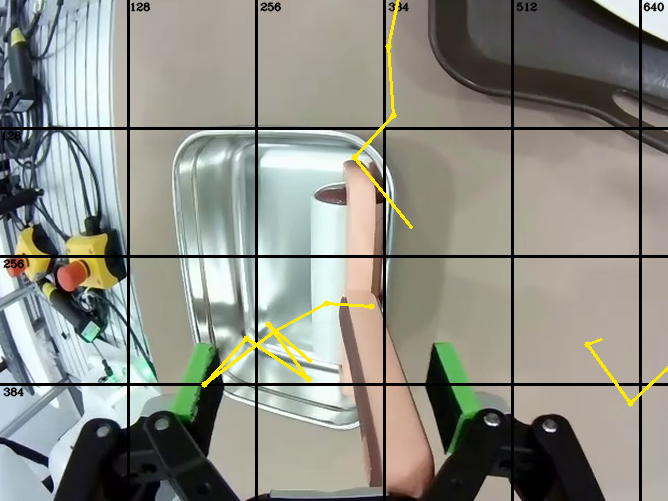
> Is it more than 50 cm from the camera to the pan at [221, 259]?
no
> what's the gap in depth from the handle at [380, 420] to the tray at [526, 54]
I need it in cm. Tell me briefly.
Roughly 6.4 cm farther from the camera.
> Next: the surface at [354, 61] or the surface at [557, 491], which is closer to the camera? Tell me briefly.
The surface at [557, 491], it seems.
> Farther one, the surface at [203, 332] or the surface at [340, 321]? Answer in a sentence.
That would be the surface at [203, 332].
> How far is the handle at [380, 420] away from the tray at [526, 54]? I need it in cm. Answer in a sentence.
It comes to 19.5 cm.
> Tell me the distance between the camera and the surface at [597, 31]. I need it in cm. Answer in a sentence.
It's about 15.8 cm away.
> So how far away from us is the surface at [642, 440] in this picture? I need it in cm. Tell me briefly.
Roughly 22.5 cm.
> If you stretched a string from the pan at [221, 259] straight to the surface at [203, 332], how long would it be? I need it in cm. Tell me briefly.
roughly 5.2 cm
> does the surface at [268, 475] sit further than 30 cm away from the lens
yes
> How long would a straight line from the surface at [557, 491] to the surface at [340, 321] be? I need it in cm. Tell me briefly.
Roughly 12.9 cm in a straight line.
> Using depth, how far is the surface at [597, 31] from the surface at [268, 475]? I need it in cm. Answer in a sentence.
I'd say 48.6 cm.
